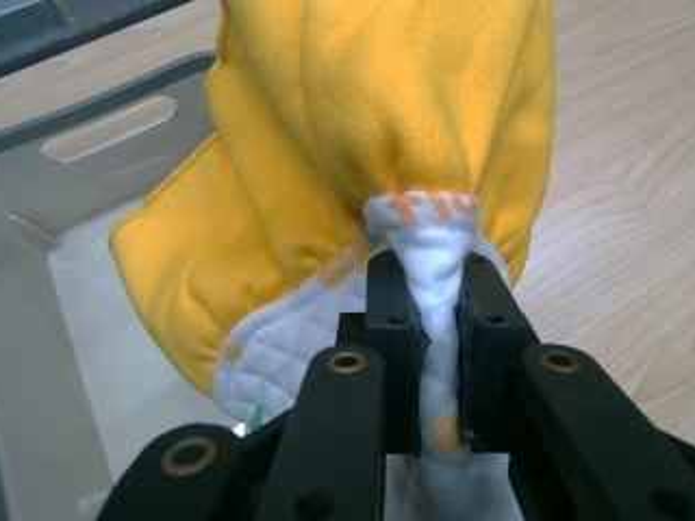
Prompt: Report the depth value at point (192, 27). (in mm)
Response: 426

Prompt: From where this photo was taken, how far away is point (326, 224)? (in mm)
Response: 126

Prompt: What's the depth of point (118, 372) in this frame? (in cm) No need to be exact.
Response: 31

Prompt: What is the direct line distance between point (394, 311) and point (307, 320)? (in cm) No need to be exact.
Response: 5

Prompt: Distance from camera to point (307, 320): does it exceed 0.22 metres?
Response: No

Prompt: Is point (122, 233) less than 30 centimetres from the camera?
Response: Yes

